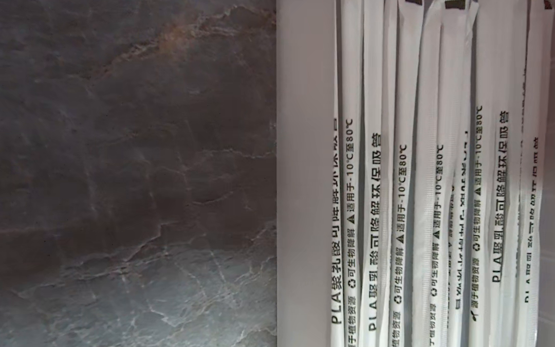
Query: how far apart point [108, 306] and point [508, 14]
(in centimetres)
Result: 24 centimeters
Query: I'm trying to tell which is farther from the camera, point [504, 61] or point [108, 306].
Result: point [504, 61]
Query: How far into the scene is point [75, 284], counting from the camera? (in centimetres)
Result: 14 centimeters
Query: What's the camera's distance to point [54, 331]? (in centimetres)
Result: 14 centimeters
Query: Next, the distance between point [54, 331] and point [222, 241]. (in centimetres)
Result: 7 centimeters
